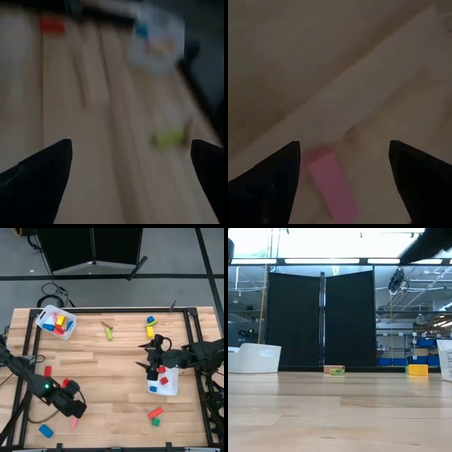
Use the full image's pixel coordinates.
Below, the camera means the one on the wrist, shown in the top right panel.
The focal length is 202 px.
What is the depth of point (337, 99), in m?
0.184
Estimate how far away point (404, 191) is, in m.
0.086
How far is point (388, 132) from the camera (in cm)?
21.4
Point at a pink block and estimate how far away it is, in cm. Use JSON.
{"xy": [331, 187], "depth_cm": 20.2}
